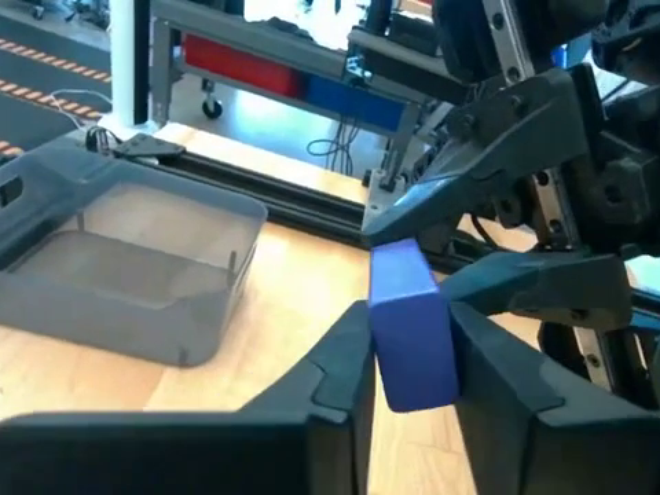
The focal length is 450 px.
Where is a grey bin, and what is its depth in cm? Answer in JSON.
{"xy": [102, 266], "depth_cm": 38.7}
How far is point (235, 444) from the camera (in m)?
0.035
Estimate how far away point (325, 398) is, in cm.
6.2
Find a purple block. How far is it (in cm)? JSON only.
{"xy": [410, 322], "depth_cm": 8.7}
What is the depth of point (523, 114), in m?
0.154
